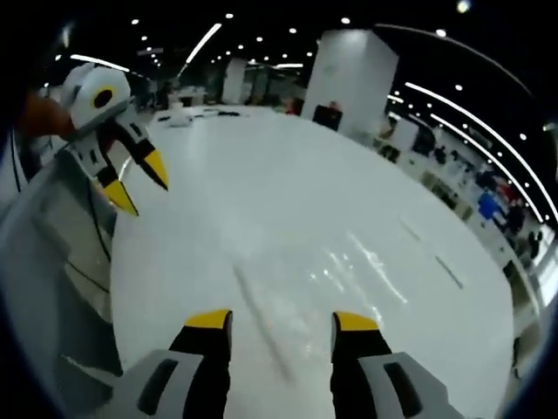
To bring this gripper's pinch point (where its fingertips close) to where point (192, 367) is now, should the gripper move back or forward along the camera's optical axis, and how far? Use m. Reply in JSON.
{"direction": "back", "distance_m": 0.082}

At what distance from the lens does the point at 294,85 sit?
3924 millimetres

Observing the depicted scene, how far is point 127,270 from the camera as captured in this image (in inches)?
6.73

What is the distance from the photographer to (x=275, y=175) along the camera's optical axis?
426mm

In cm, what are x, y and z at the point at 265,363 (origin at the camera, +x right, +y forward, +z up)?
(-1.3, 14.0, -13.6)

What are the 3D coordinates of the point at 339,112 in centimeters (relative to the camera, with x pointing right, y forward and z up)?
(81.0, 206.9, 147.9)

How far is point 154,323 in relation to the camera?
0.139 metres

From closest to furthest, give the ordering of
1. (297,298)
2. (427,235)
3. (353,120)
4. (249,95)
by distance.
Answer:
(297,298) → (427,235) → (353,120) → (249,95)

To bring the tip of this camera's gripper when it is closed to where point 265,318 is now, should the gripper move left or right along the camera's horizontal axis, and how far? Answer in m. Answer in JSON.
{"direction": "left", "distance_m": 0.026}

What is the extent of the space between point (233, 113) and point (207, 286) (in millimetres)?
1144

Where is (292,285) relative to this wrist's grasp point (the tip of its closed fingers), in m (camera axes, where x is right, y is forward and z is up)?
(0.005, 0.089, -0.022)

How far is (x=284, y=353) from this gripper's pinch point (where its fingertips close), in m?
0.080

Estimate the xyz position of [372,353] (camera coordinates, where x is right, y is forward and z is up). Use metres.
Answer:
(0.038, 0.053, -0.053)

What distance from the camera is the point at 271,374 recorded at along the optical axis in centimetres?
13.1

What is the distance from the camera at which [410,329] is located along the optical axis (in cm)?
18.2

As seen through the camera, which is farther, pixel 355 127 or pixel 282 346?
pixel 355 127

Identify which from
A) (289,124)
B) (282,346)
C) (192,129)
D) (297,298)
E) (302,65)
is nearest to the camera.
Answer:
(282,346)

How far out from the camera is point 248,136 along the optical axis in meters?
0.639

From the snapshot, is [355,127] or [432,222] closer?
[432,222]

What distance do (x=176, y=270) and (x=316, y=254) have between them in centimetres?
19.2

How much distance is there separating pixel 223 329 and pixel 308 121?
4.846 ft

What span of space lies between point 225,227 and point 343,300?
0.641ft

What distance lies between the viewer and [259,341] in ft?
0.514

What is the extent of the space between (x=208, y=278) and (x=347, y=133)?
272.0 cm

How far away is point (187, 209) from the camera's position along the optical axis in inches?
10.93

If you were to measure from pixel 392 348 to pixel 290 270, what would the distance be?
178 millimetres

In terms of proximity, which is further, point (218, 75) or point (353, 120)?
point (218, 75)
